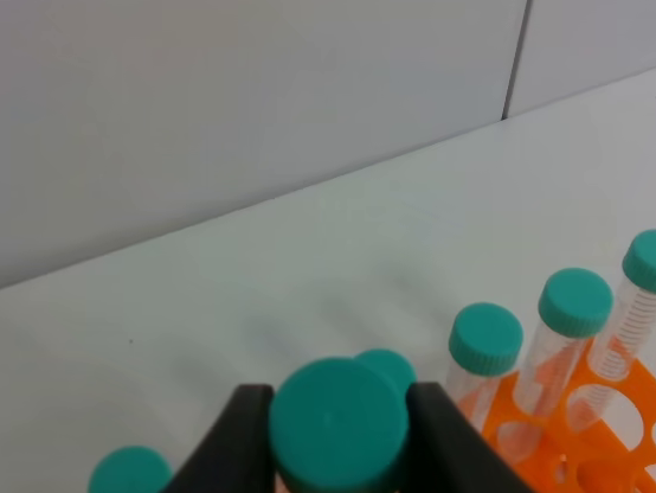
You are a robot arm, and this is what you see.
Distance, the test tube seen at column 338, row 437 to pixel column 220, row 149?
0.253 m
What's the range from the camera to the test tube seen at column 338, row 437?
0.099 m
Which of the two, pixel column 655, row 153 or pixel column 505, row 398, is further from the camera?
Pixel column 655, row 153
More than 0.2 m between the camera and pixel column 186, row 486?
No
pixel column 220, row 149 or pixel column 565, row 61 nearer to camera
Pixel column 220, row 149
Between pixel column 561, row 349 and pixel column 261, row 168, which is nearer the lens?
Pixel column 561, row 349
dist pixel column 261, row 168 to pixel column 655, row 153?
0.229 m
